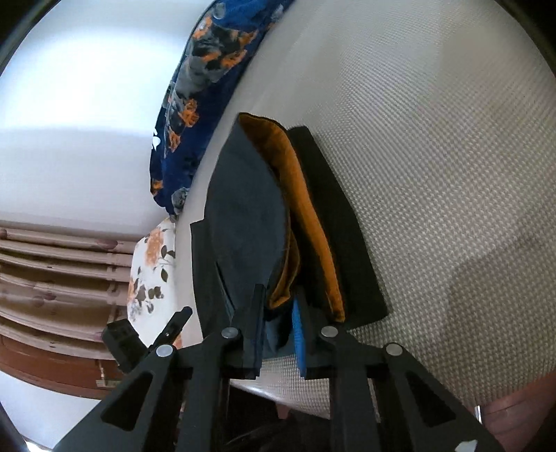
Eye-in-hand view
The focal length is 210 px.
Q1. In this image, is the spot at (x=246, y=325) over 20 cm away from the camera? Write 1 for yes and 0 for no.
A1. 0

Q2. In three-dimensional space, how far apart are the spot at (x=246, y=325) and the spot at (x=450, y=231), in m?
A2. 0.107 m

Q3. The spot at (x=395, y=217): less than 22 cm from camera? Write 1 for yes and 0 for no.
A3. 1

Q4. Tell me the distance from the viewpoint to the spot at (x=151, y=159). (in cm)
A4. 63.0 cm

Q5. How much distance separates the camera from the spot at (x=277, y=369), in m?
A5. 0.179 m

